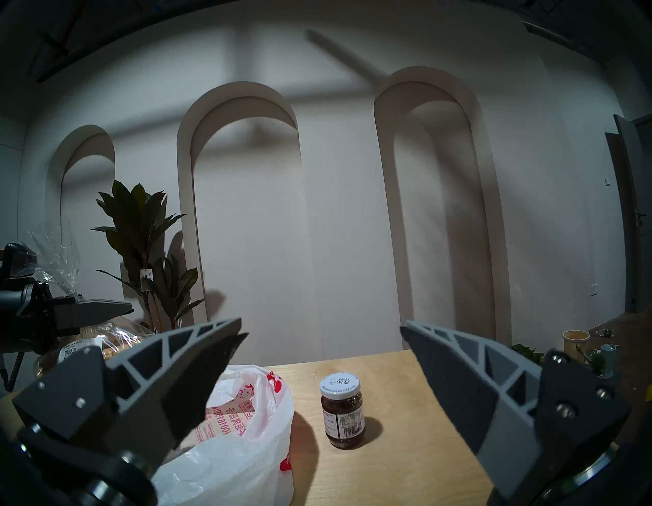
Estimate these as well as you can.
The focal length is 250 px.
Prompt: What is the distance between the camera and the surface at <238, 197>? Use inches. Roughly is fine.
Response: about 67 inches

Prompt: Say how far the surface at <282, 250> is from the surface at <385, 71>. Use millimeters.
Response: about 1410 millimeters

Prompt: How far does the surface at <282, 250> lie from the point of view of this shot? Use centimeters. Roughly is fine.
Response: about 170 centimeters

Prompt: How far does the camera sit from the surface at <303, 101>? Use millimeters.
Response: about 1521 millimeters

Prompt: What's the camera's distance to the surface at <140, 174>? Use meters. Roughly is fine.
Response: about 1.49 meters

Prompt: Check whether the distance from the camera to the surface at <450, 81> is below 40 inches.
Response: nope

